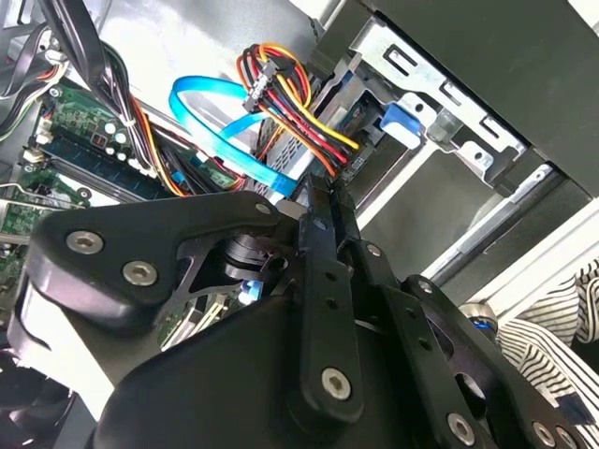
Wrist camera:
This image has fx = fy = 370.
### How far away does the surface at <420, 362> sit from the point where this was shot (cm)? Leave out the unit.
7.7

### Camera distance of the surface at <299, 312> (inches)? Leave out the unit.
3.0

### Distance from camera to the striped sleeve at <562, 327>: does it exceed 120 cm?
No

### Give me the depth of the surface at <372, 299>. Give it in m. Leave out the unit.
0.102

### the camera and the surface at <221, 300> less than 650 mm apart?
Yes

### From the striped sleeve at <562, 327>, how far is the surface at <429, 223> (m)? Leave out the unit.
0.647

